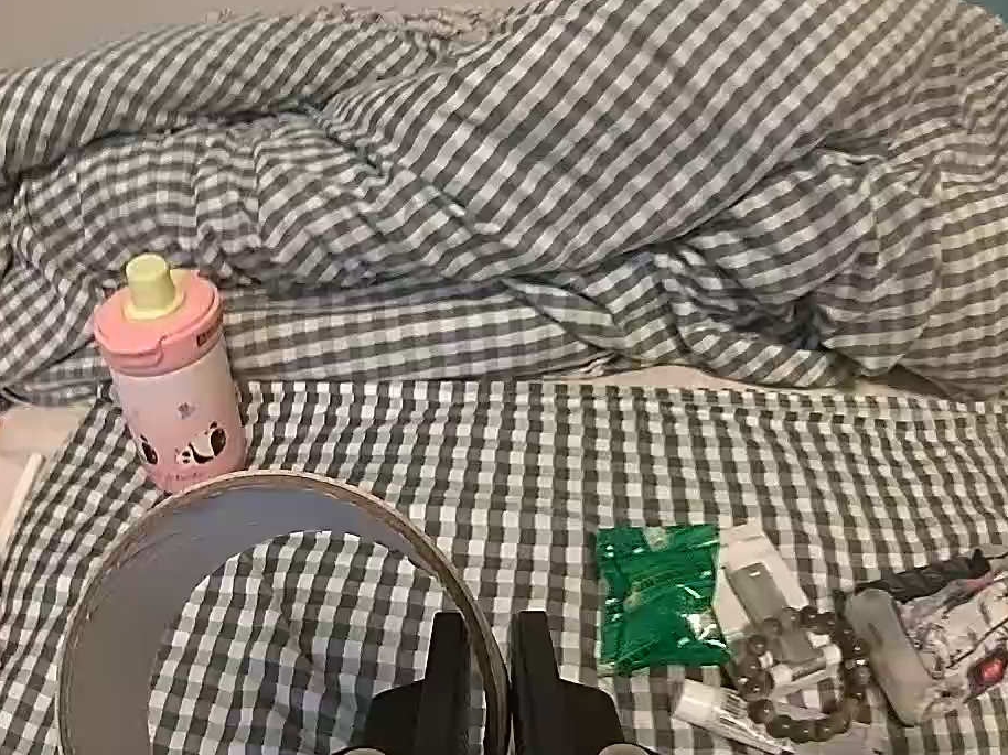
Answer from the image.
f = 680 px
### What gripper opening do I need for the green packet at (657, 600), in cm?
6.1 cm

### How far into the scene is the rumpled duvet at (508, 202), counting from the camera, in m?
0.432 m

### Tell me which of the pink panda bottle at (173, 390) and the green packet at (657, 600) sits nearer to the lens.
the green packet

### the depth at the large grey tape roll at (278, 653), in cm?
34.2 cm

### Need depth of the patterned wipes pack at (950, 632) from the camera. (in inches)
11.0 in

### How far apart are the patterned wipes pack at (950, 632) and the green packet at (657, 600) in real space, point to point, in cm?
16.1 cm

